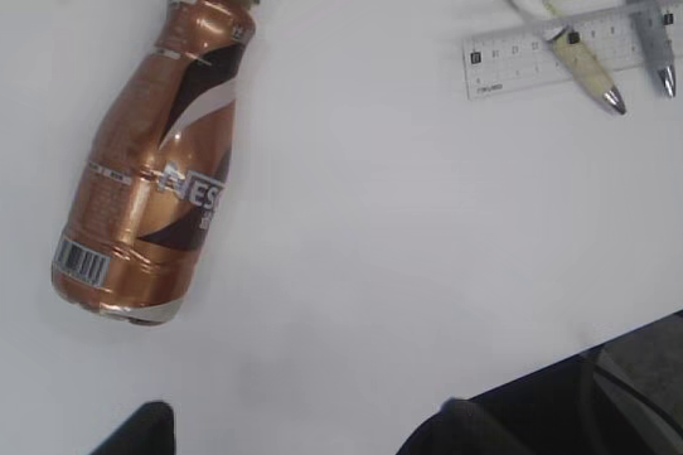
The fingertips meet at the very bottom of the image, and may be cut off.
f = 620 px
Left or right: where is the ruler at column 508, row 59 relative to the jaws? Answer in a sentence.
In the photo, the ruler at column 508, row 59 is found to the right of the gripper.
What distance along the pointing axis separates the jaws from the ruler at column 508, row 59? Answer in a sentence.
The gripper's remaining advance to be level with the ruler at column 508, row 59 is 0.224 m.
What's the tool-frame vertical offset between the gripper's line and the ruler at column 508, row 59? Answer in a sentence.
Looking through the wrist camera, the vertical separation between the gripper's forward line and the ruler at column 508, row 59 is 0.065 m up.
